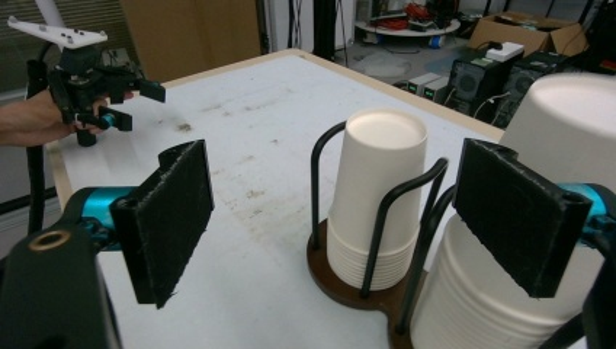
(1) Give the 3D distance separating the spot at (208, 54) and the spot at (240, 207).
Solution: Somewhere around 195.1cm.
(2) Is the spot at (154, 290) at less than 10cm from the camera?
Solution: Yes
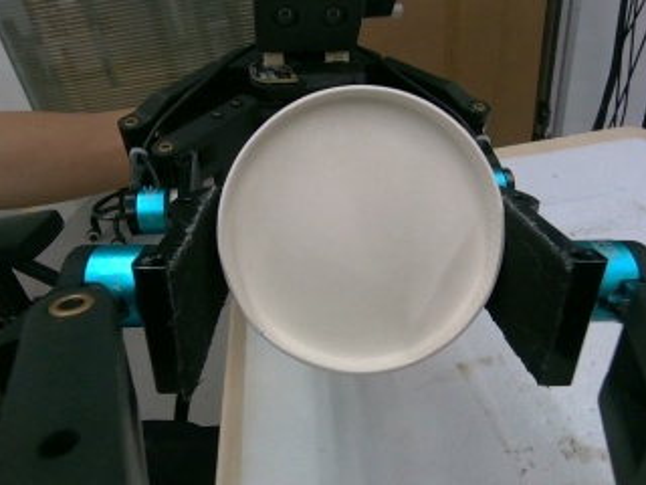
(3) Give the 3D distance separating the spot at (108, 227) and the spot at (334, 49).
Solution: Somewhere around 229.5cm.
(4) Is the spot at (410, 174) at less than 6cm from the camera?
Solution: No
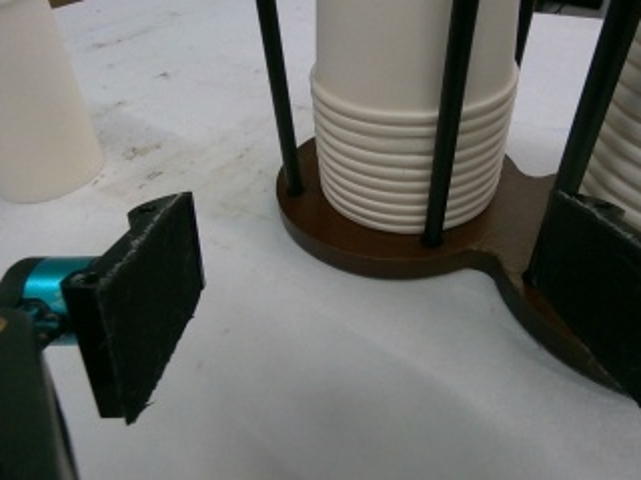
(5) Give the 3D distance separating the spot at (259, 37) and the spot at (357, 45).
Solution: Somewhere around 29.1cm.
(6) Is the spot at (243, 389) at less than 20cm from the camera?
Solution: Yes
